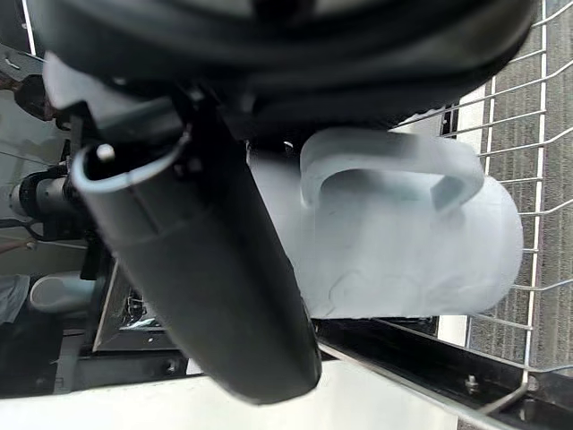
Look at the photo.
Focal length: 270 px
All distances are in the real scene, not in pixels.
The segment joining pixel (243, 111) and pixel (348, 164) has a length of 28 mm.
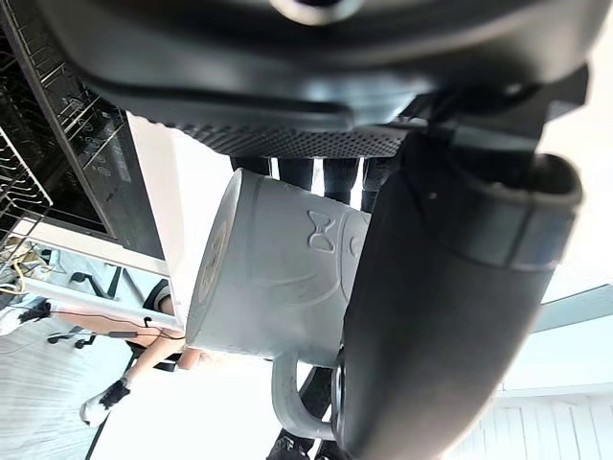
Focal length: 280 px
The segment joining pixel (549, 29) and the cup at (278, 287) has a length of 82 mm.
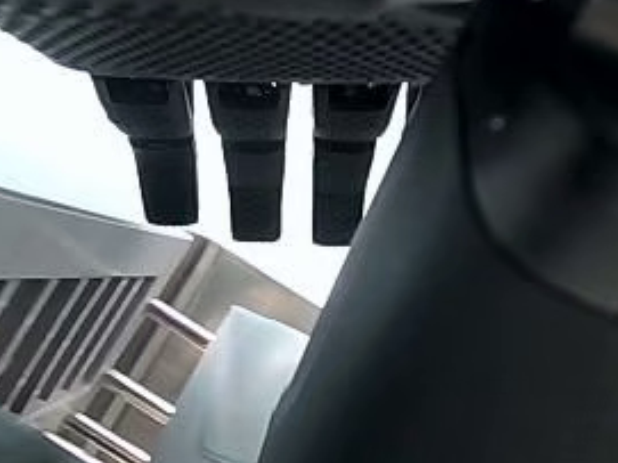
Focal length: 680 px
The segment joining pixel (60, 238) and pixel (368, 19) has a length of 114 mm.
